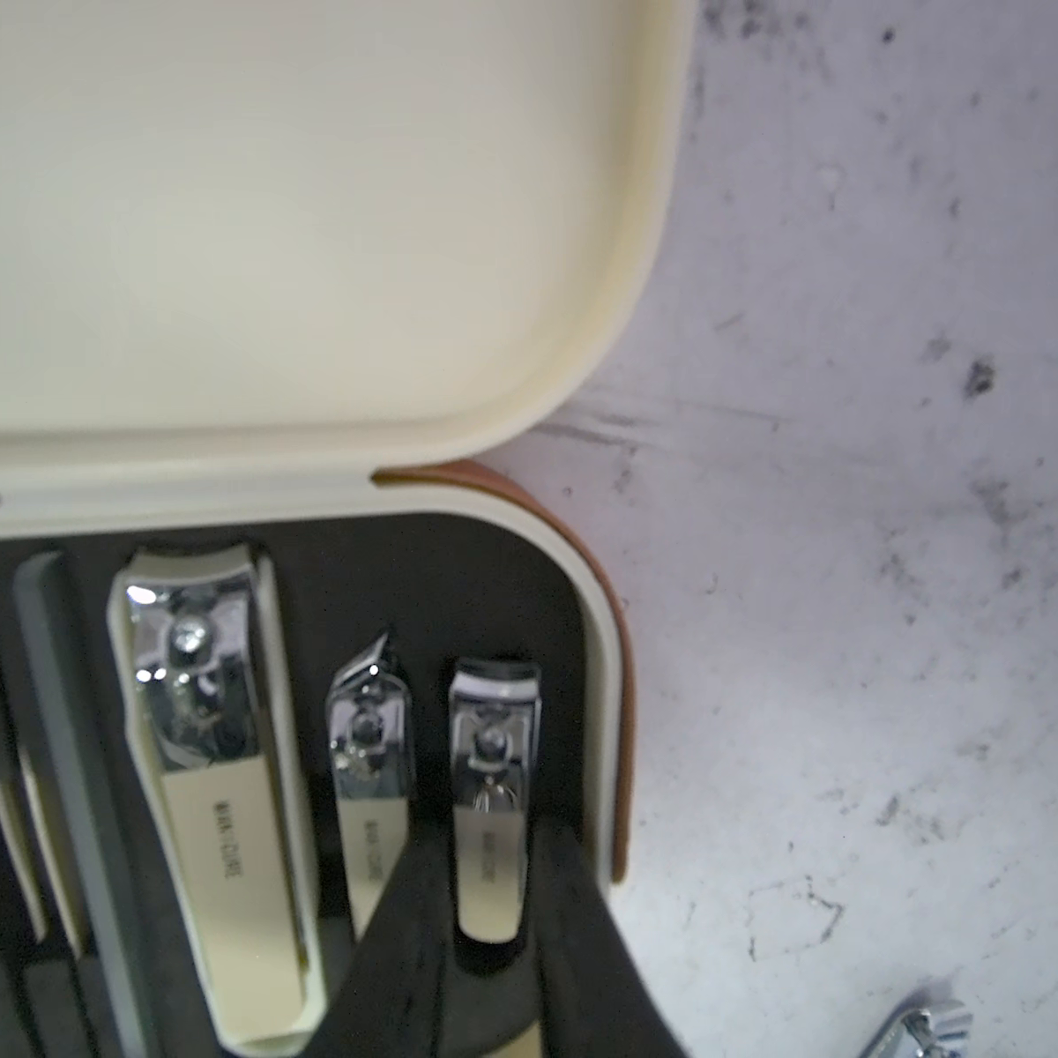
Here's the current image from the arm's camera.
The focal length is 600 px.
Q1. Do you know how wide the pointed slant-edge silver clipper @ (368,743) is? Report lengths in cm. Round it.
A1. It measures about 1 cm.

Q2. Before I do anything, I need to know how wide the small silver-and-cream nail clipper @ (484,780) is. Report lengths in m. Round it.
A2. Probably around 0.01 m.

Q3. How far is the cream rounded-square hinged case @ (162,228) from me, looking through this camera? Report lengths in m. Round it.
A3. 0.06 m from the camera.

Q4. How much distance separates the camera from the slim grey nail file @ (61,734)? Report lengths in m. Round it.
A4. Depth: 0.08 m.

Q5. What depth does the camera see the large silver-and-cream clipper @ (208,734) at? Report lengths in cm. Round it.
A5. 8 cm.

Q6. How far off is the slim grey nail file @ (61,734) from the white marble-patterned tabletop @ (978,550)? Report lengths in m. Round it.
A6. Roughly 0.15 m.

